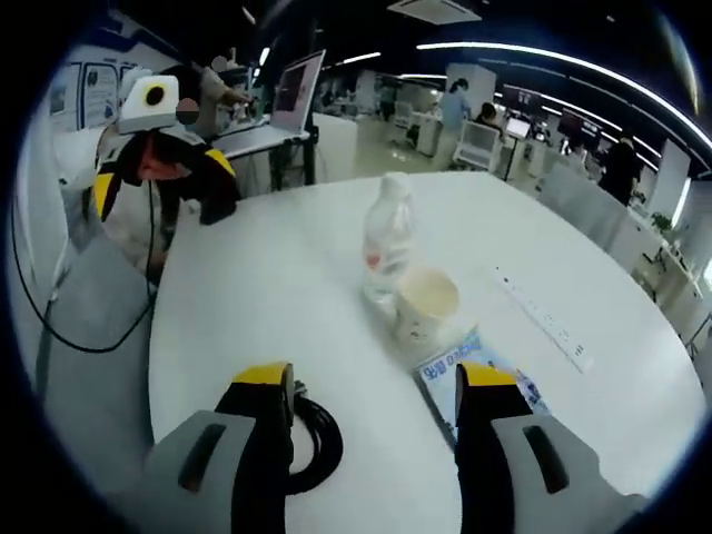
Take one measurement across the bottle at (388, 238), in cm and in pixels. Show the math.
True size ≈ 5.5 cm
Edge pixels: (364, 238), (412, 238)
Size in the image = 412 - 364 = 48 px
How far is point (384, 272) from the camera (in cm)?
28.3
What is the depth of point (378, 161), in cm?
345.5
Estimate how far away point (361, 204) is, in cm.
56.3
